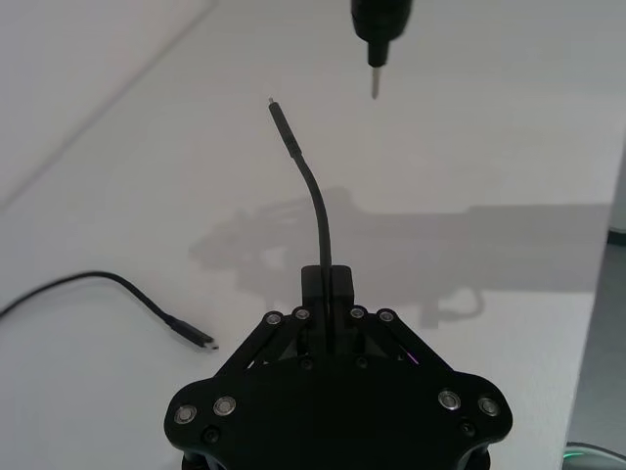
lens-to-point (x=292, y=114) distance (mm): 408
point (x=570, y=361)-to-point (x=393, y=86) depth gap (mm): 197
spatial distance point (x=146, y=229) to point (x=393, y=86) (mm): 297
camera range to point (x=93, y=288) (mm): 294
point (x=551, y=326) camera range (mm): 241
